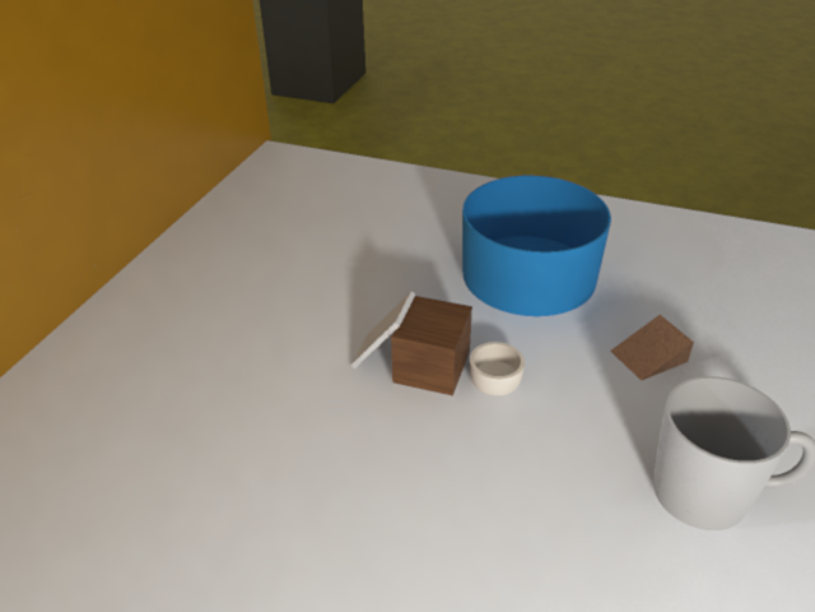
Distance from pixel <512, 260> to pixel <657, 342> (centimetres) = 16.0
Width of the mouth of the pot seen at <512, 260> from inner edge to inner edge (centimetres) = 15.0
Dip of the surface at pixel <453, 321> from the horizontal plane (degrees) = 0
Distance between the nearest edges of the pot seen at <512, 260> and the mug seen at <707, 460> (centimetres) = 19.5
